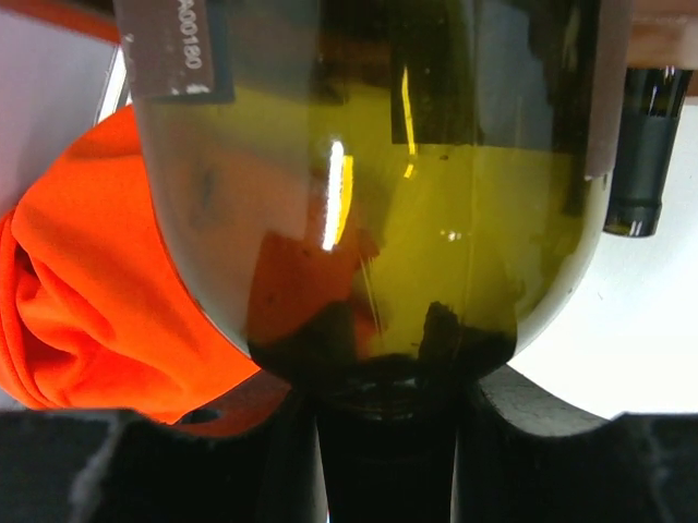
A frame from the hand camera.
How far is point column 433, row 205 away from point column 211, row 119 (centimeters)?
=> 3.6 cm
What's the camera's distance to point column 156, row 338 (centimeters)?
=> I'd say 23.3 cm.
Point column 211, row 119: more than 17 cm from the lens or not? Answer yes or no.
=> No.
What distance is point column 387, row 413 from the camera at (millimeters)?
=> Looks like 90 mm.
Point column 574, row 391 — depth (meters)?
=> It's about 0.276 m away.
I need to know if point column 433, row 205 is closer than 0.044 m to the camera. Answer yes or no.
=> No.
